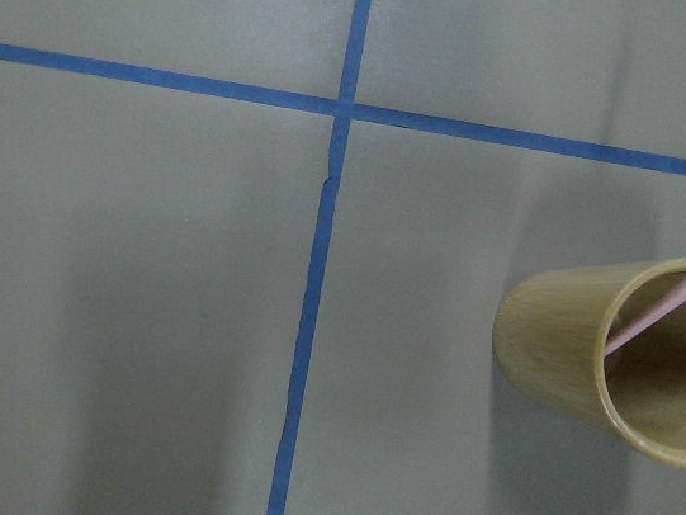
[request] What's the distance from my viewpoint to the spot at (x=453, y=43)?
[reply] I'd estimate 0.369 m.
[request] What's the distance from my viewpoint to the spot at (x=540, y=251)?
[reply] I'd estimate 0.366 m.
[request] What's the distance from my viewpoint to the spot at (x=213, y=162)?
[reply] I'd estimate 0.358 m.
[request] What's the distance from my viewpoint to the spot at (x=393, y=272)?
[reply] I'd estimate 0.361 m.
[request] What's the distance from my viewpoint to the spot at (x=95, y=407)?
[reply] I'd estimate 0.348 m.
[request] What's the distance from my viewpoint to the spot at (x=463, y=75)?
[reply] I'd estimate 0.368 m.
